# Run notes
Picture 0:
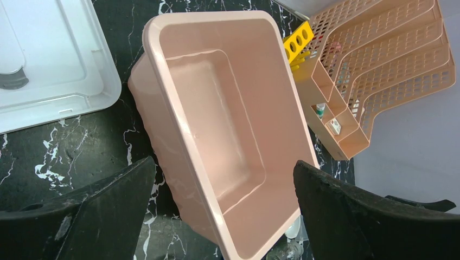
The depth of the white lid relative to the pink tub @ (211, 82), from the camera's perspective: closer.
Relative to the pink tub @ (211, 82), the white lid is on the left in the image.
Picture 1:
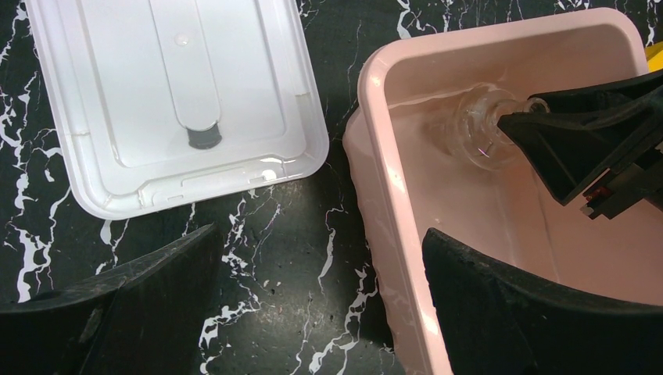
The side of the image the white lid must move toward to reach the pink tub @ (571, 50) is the right.
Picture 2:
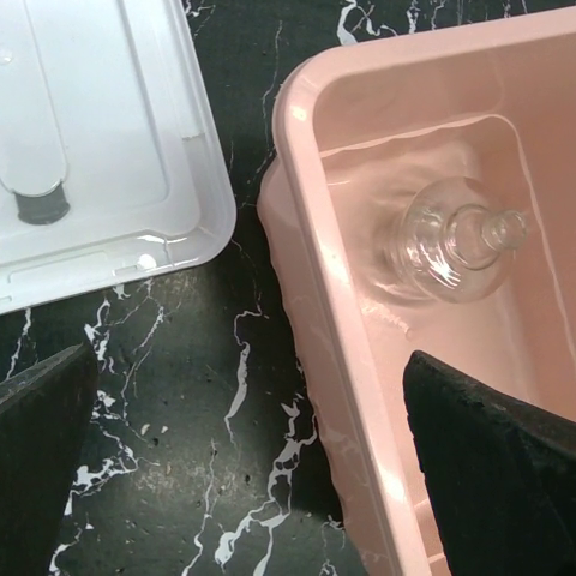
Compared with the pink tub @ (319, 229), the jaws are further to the left in the image.
